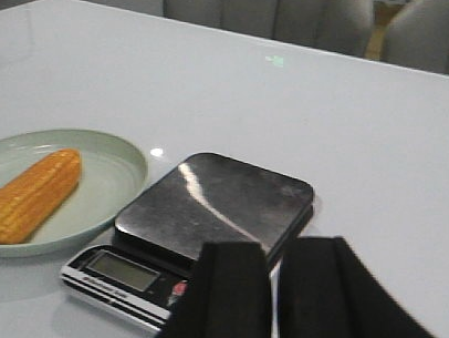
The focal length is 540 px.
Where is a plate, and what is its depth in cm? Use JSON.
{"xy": [114, 172], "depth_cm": 56.5}
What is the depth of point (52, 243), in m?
0.44
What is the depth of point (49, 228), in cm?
48.5
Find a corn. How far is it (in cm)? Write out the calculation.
Pixel: (16, 210)
Edge pixels: (15, 178), (44, 220)
Apparent span = sqrt((44 - 15)**2 + (220 - 178)**2) = 51 px
Physical span ~ 4.5 cm
Depth = focal length * physical span / apparent span = 540 * 4.5 / 51 = 47.6 cm
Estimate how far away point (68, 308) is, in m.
0.41
